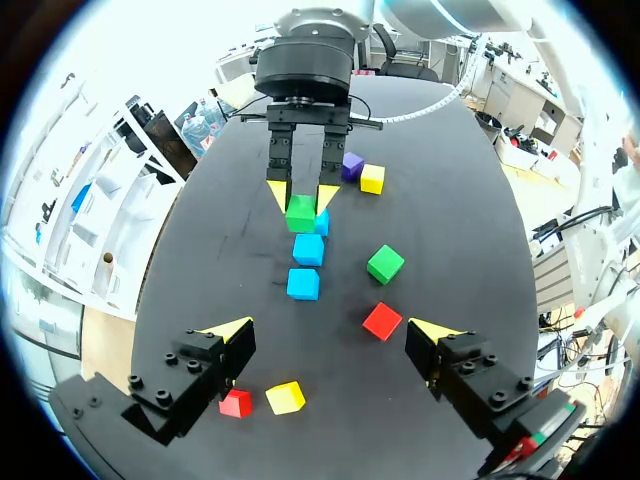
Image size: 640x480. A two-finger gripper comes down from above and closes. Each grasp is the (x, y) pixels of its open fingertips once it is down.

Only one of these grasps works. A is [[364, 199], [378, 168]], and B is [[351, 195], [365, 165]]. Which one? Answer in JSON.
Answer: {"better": "A", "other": "blocked"}

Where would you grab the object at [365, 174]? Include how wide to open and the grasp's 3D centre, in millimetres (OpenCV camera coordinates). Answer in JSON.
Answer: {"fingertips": [[368, 203], [385, 168]], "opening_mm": 77, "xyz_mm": [72, -90, 301]}

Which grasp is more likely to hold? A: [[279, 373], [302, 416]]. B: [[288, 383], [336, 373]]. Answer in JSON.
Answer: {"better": "A", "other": "finger_hits_object"}

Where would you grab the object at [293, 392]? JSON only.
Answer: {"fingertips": [[267, 400], [311, 390]]}

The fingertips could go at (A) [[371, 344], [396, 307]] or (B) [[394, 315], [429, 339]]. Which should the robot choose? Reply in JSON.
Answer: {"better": "A", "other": "finger_hits_object"}

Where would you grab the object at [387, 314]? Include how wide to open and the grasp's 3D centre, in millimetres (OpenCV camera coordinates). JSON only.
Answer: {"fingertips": [[362, 309], [397, 336]], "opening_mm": 51, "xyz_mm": [56, 88, 220]}

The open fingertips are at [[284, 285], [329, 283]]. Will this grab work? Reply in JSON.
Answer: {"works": true}

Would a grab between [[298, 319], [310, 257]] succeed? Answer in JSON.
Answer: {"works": false, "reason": "blocked"}

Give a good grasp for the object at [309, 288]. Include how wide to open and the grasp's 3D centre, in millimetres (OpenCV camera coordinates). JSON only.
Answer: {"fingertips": [[285, 287], [328, 288]], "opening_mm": 53, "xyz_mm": [-28, 52, 248]}

